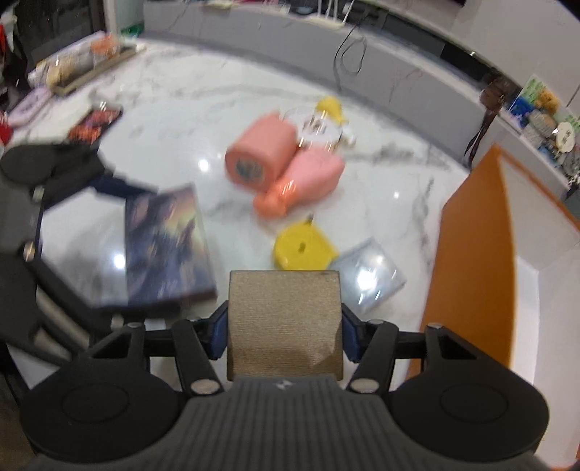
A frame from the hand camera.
1. Estimate the extra distance from the camera to pixel (217, 233) compared with pixel (135, 224).
[1] 0.25 m
[2] 0.08 m
[3] 0.17 m
[4] 0.12 m
[2]
2. Estimate the extra distance from the camera to the photo card box seen at (167, 246) compared with the plain brown cardboard box seen at (285, 308).
[1] 0.08 m
[2] 0.05 m
[2]
3. Estimate the extra distance from the camera to pixel (452, 293) compared with pixel (253, 407).
[1] 0.15 m
[2] 0.10 m
[1]
4. Estimate the extra distance from the camera to pixel (394, 55) compared with pixel (100, 239).
[1] 0.70 m
[2] 1.08 m
[1]
5. Please determine how far apart pixel (100, 239) and pixel (394, 55) are.
[1] 2.57 m
[2] 5.11 m
[3] 1.29 m
[3]
6. Camera-to-pixel (375, 191) range?
[1] 0.45 m
[2] 0.31 m
[2]
7. Between the photo card box seen at (167, 246) and the plain brown cardboard box seen at (285, 308), how far is it?
[1] 0.10 m
[2] 0.06 m
[3] 0.23 m
[4] 0.15 m
[1]
